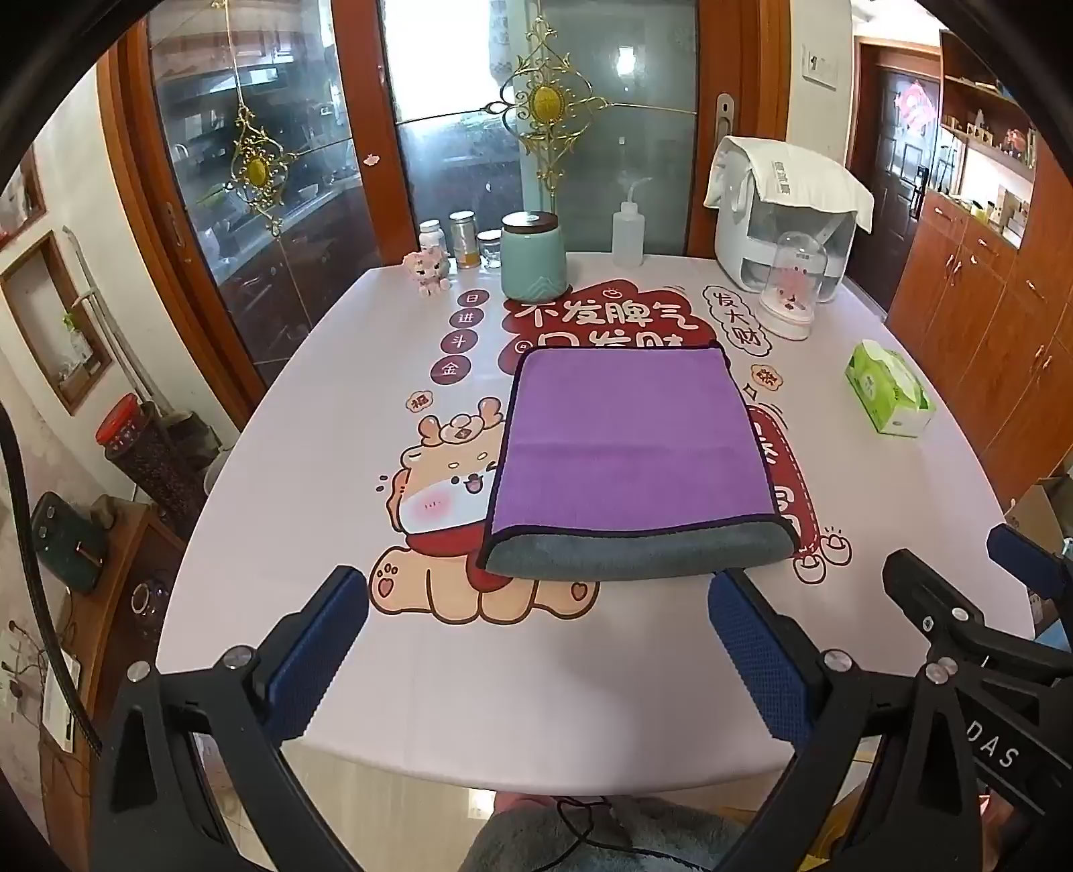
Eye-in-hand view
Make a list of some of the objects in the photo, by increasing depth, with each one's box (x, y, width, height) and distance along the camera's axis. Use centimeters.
- purple cloth: [489, 347, 288, 190], 44.4 cm
- white towel: [704, 136, 170, 96], 47.1 cm
- teal canister: [501, 211, 67, 93], 59.9 cm
- pink plush toy: [402, 246, 49, 50], 67.2 cm
- white bottle: [612, 178, 39, 90], 67.4 cm
- white bottle: [419, 219, 30, 33], 72.2 cm
- glass jar: [477, 229, 25, 41], 72.3 cm
- glass jar: [449, 211, 32, 58], 74.8 cm

